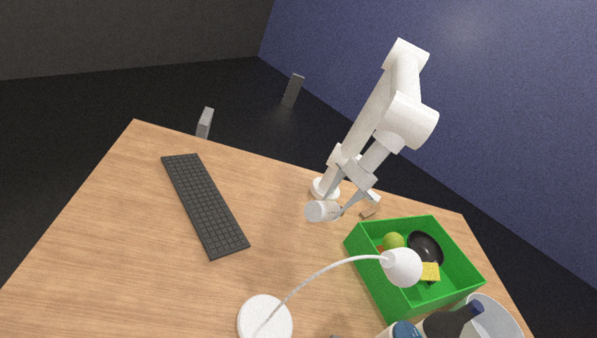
Seen from the camera, which is farther off, the spot at x=222, y=151 or the keyboard at x=205, y=206?
=> spot at x=222, y=151
For this photo, is the spot at x=287, y=165 or the bottle at x=322, y=210 closer to the camera?
=> bottle at x=322, y=210
How far is the spot at x=432, y=263 beyond the spot at x=40, y=242 as seen from the camera, in cm? Just the number.
=> 27
